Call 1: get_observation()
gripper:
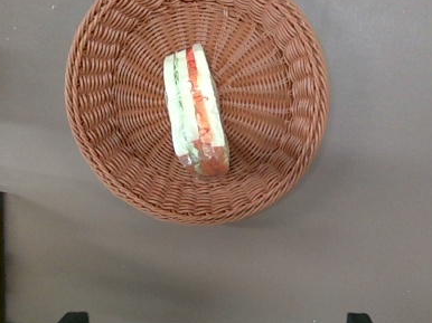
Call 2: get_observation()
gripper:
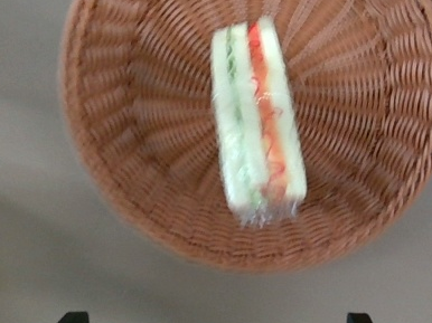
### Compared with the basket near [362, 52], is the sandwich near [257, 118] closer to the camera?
Yes

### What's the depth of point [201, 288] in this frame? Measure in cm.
45.2 centimeters

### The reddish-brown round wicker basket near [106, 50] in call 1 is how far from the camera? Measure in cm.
51.8 centimeters

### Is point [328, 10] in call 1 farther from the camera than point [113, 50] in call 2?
Yes

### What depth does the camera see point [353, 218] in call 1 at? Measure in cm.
54.0 centimeters

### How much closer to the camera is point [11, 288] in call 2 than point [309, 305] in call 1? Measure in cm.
8.5 centimeters

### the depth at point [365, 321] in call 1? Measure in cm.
13.2 centimeters

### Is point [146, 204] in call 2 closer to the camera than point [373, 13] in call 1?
Yes

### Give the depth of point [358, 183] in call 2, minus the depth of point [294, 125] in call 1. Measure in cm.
-14.1 centimeters

